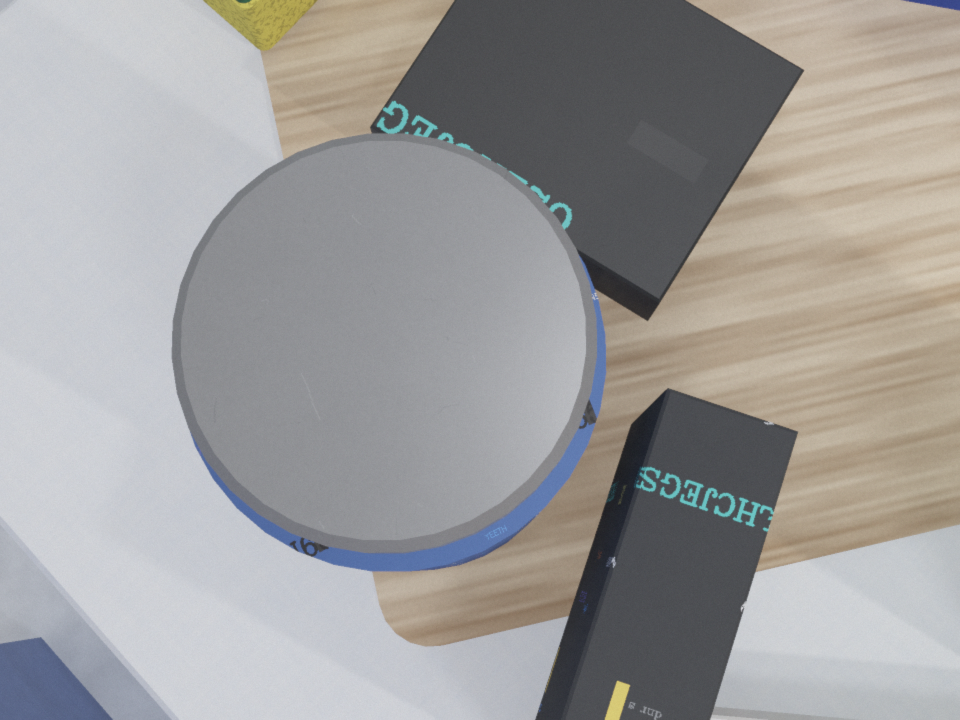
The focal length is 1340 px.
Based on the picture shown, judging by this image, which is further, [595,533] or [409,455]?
[595,533]

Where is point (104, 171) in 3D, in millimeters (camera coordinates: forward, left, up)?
(373, 104, 52)

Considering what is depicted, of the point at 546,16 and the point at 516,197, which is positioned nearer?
the point at 516,197

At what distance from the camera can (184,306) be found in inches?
8.77

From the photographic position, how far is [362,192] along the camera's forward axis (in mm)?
226

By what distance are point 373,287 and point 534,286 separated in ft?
0.088

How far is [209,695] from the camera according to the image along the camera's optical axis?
35.1 cm

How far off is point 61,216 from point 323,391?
0.593 feet

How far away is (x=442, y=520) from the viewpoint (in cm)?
21.7

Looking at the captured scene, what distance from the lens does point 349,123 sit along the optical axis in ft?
1.224

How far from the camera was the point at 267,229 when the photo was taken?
225mm

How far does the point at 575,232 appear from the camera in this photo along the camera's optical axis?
1.118 feet

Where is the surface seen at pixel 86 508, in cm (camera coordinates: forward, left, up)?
(35.9, 10.5, -4.0)

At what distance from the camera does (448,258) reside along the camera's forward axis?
0.224 metres

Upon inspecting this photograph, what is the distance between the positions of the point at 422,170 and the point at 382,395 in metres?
0.039

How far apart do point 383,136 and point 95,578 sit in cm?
18.1
